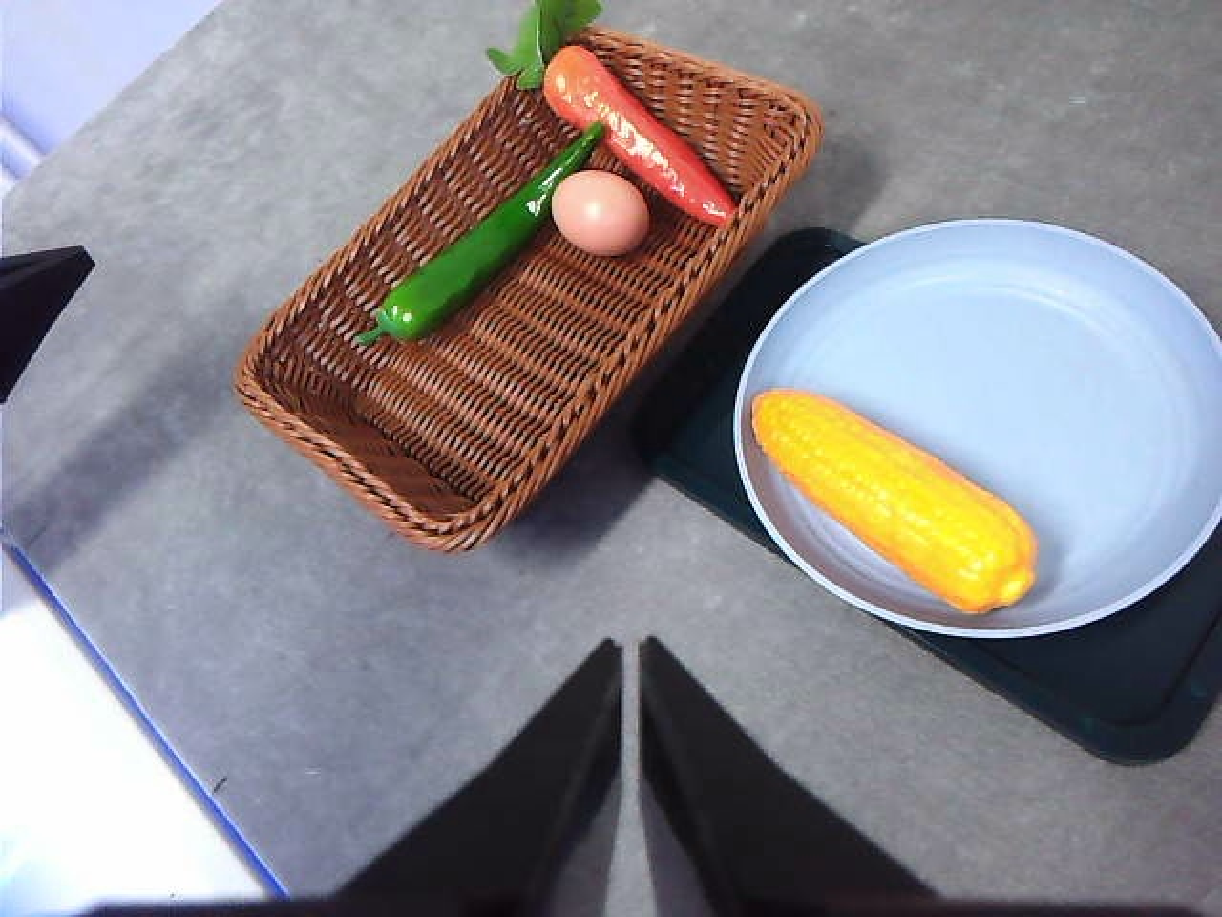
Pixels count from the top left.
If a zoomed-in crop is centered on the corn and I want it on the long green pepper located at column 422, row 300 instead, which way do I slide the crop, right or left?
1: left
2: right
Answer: 1
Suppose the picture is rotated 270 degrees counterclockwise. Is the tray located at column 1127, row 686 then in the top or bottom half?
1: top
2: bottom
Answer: 2
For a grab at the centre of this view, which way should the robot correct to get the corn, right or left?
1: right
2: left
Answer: 1
